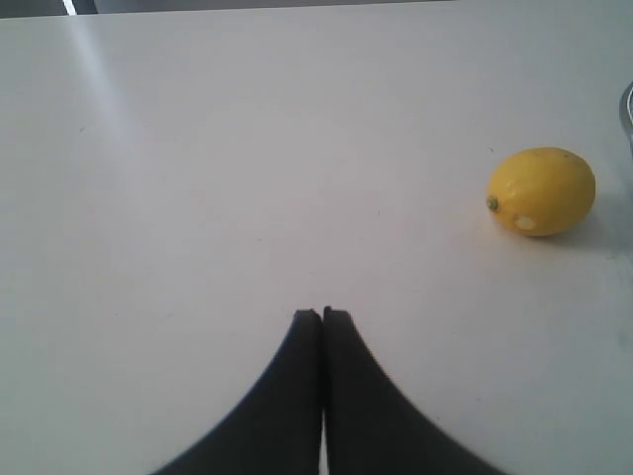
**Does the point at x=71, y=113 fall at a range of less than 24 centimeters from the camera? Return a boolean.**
False

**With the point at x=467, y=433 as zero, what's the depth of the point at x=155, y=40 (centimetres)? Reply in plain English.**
The point at x=155, y=40 is farther by 37.0 centimeters.

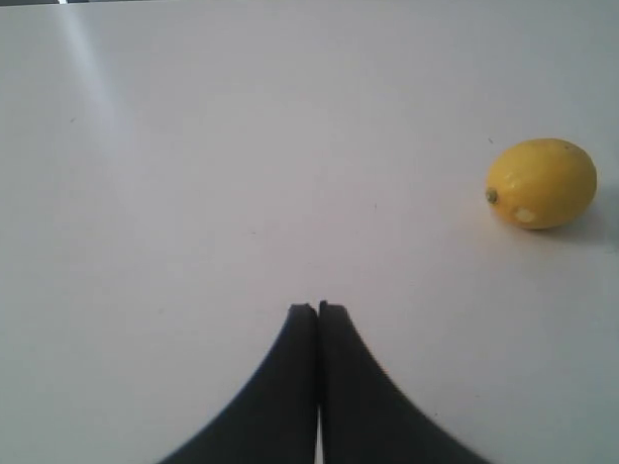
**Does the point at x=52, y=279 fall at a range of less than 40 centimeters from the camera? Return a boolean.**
True

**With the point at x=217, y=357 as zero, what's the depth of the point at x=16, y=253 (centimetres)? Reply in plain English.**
The point at x=16, y=253 is farther by 5.9 centimeters.

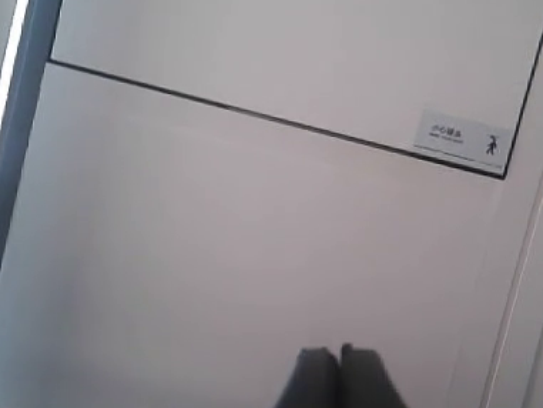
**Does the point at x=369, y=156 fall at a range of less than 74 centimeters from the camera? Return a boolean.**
False

